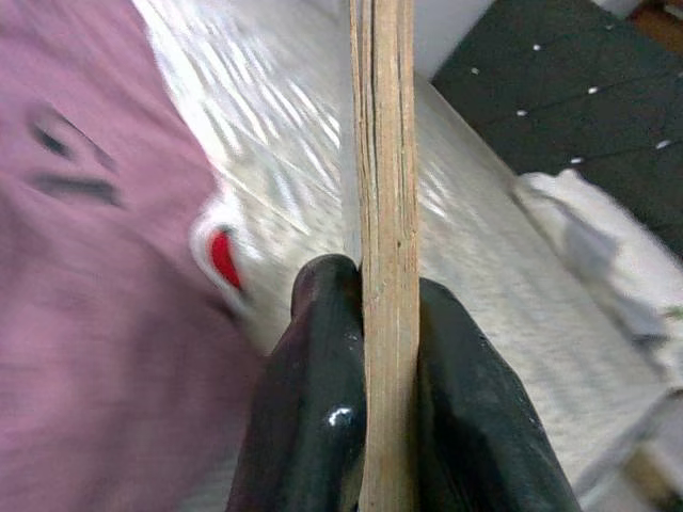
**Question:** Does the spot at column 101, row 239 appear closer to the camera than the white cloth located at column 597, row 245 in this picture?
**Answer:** yes

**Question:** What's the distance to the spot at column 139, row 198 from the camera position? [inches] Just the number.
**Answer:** 10

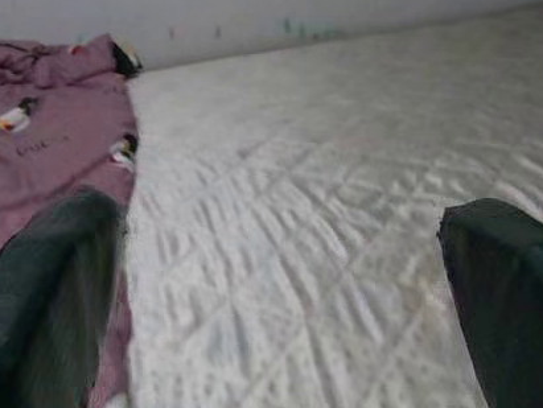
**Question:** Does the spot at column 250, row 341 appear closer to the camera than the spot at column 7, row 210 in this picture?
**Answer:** yes

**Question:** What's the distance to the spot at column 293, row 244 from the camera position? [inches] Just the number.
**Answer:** 27

